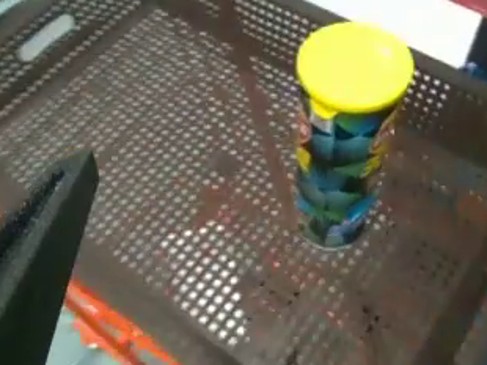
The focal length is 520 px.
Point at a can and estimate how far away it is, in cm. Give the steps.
Pixel: (355, 60)
Edge pixels: (299, 134), (392, 135)
Size in the image = √((392 − 299)² + (135 − 134)²) = 93 px
True size ≈ 6.4 cm
Depth = focal length × true size / size in the image = 520 × 6.4 / 93 = 35.8 cm
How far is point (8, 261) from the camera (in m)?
0.093
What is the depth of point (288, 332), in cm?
45.6
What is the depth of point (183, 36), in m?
0.596
